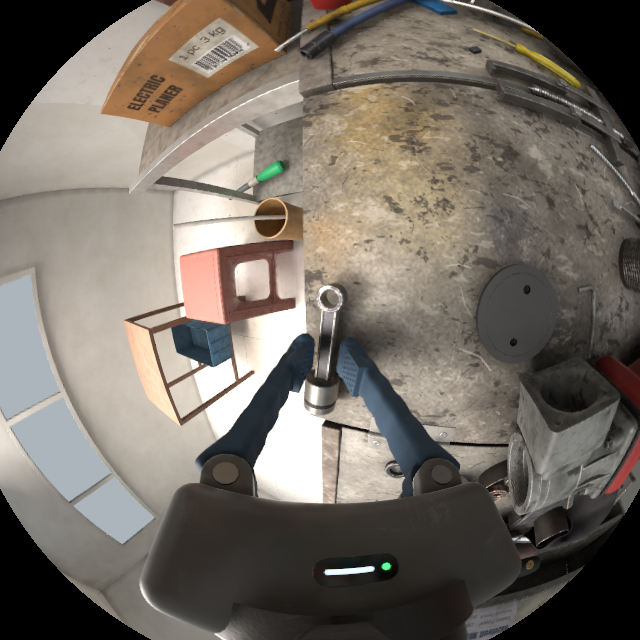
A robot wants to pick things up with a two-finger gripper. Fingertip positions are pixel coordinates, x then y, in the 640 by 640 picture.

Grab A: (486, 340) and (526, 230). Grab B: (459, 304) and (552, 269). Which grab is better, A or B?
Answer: B

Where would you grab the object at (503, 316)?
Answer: [[470, 342], [555, 289]]

